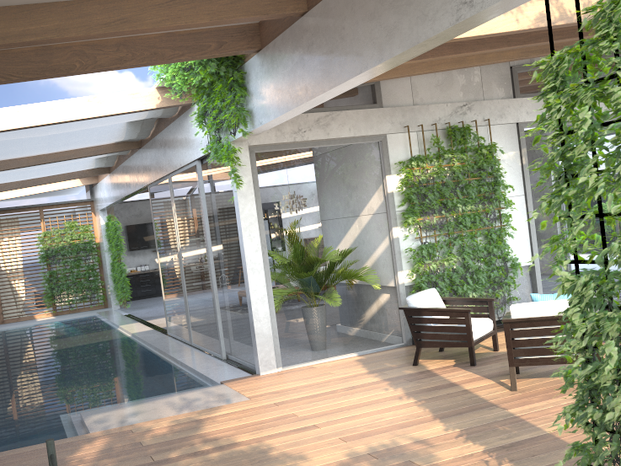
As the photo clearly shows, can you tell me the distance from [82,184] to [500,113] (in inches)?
505

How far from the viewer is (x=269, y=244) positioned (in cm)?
874

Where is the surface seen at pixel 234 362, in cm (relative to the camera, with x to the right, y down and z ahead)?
(-100, 171, 976)

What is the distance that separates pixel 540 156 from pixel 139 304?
44.4ft

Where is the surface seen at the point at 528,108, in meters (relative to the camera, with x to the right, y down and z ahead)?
(2.92, -1.67, 10.16)

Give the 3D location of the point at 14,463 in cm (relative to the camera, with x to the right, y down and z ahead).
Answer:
(-247, 192, 612)

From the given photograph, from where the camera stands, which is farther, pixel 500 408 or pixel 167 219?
pixel 167 219

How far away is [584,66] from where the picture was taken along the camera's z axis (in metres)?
3.59

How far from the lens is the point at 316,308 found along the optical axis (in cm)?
895

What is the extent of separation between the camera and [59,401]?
29.2ft

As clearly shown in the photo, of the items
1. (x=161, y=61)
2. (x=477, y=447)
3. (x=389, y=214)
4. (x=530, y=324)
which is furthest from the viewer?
(x=389, y=214)

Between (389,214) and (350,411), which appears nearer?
(350,411)

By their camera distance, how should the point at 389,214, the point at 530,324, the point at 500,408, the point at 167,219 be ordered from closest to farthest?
the point at 500,408 → the point at 530,324 → the point at 389,214 → the point at 167,219

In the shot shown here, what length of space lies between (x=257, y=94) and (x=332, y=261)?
96.3 inches

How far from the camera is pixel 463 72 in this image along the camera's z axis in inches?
387

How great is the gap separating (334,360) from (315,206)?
6.10 ft

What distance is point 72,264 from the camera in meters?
20.5

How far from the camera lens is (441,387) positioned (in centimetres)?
702

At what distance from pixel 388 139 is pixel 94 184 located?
13095 millimetres

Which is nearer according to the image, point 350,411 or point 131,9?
point 131,9

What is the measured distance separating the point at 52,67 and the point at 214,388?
3788 mm

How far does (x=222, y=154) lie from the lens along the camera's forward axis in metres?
8.29

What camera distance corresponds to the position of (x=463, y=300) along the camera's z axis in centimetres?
855
